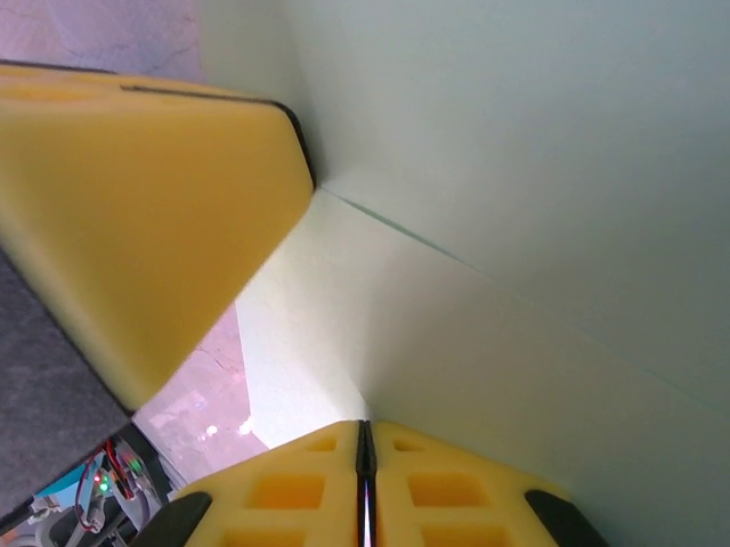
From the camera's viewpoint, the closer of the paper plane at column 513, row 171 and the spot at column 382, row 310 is the paper plane at column 513, row 171.
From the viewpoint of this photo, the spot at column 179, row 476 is 11.2 inches away.
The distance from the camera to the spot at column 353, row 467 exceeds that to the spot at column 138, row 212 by 0.9 inches.
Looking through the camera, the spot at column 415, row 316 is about 2.7 inches away.
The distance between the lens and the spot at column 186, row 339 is 2.1 inches.
